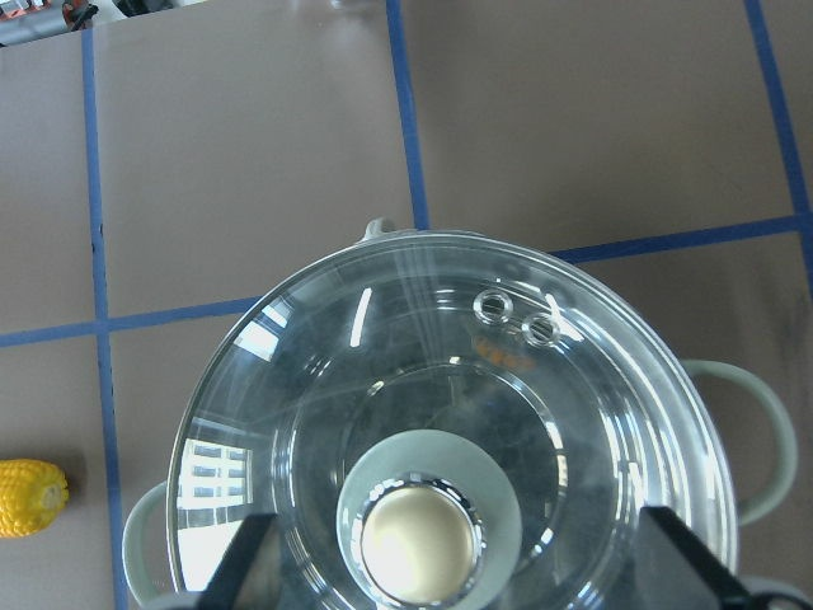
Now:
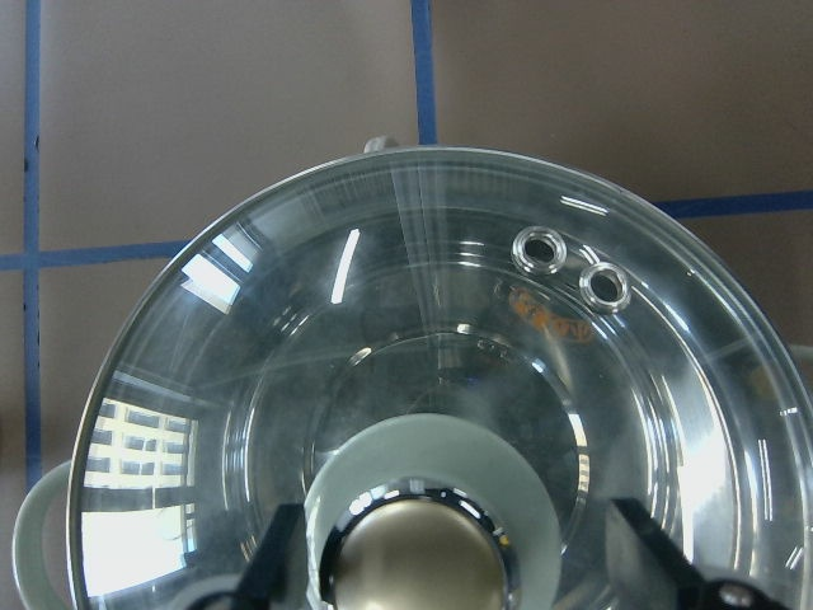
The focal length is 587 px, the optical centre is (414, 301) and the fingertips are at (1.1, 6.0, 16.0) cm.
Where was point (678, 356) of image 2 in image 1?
[608, 373]
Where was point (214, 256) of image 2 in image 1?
[263, 321]
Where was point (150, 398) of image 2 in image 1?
[218, 435]
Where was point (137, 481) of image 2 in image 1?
[210, 501]
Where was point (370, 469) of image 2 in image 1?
[382, 469]
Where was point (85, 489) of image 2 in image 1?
[178, 511]
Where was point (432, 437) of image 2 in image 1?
[425, 445]
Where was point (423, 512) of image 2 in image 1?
[420, 496]
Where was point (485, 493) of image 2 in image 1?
[463, 482]
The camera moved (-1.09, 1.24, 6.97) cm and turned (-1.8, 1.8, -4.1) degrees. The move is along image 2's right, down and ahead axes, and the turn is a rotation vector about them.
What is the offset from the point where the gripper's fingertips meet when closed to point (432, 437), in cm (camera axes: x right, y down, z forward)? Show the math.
In image 1: (425, 445)
Lens distortion: small
Without the rotation = (425, 445) rotated by (1.8, -1.8, 4.1) degrees = (397, 425)
Disparity in x = 397 - 432 = -35 px
Pixels from centre = 397 - 414 = -17 px
Depth = (focal length * move right - pixels from centre * move ahead) / disparity = (587 * (-1.09) - (-17) * 6.97) / (-35) = (-639.83 - (-118.49)) / (-35) = -521.34 / (-35) = 14.9 cm
Right of the camera = (x - centre x) * depth / focal length = (432 - 414) * 14.9 / 587 = 0.5 cm
Down from the camera = (y - centre y) * depth / focal length = (437 - 301) * 14.9 / 587 = 3.5 cm
From the fingertips = (right, down, depth) - fingertips = (0.5, 3.5, 14.9) - (1.1, 6.0, 16.0) = (-0.6, -2.5, -1.1) cm
Would the fingertips close on that exact spot? no
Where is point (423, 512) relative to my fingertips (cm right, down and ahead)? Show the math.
In image 1: (420, 496)
Lens distortion: small
Without the rotation = (420, 496) rotated by (1.8, -1.8, 4.1) degrees = (388, 475)
Disparity in y = 475 - 512 = -37 px
Pixels from centre = 475 - 301 = 174 px
Depth = (focal length * move down - pixels from centre * move ahead) / disparity = (587 * 1.24 - 174 * 6.97) / (-37) = (727.88 - 1212.78) / (-37) = -484.9 / (-37) = 13.1 cm
Right of the camera = (x - centre x) * depth / focal length = (423 - 414) * 13.1 / 587 = 0.2 cm
Down from the camera = (y - centre y) * depth / focal length = (512 - 301) * 13.1 / 587 = 4.7 cm
From the fingertips = (right, down, depth) - fingertips = (0.2, 4.7, 13.1) - (1.1, 6.0, 16.0) = (-0.9, -1.3, -2.9) cm
Would the fingertips close on that exact spot? maybe
